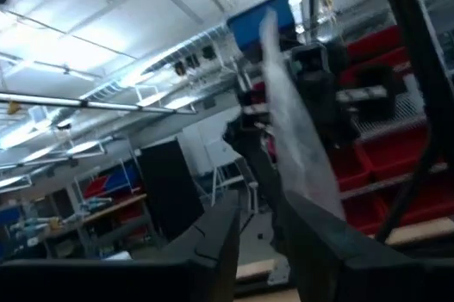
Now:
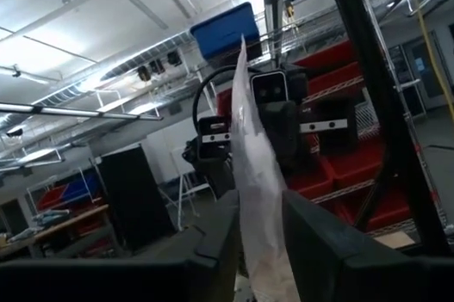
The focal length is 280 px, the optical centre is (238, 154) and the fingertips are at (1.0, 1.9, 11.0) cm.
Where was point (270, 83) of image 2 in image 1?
[308, 57]
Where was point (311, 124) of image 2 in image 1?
[349, 92]
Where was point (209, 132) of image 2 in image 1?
[250, 104]
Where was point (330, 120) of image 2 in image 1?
[368, 88]
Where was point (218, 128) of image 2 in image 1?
[257, 101]
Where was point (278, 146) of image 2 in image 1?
[317, 116]
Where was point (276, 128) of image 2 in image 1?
[313, 97]
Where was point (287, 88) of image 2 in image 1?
[325, 60]
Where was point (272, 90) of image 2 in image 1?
[309, 62]
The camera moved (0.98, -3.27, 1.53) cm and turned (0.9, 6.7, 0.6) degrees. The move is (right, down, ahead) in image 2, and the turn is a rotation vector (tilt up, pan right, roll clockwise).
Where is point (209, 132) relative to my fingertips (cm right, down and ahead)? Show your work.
In image 1: (250, 104)
Lens distortion: small
With the camera's turn undone = (250, 104) rotated by (-0.9, -6.7, -0.6) degrees = (217, 108)
Disparity in y = 108 - 132 = -24 px
Pixels from centre = 108 - 154 = -46 px
Depth = (focal length · move down - pixels from centre · move ahead) / disparity = (280 · (-3.27) - (-46) · 1.53) / (-24) = (-915.6 - (-70.38)) / (-24) = -845.22 / (-24) = 35.2 cm
Right of the camera = (x - centre x) · depth / focal length = (209 - 238) · 35.2 / 280 = -3.6 cm
Down from the camera = (y - centre y) · depth / focal length = (132 - 154) · 35.2 / 280 = -2.8 cm
Offset = (right, down, depth) - fingertips = (-3.6, -2.8, 35.2) - (1.0, 1.9, 11.0) = (-4.6, -4.7, 24.2) cm
Between the fingers? no
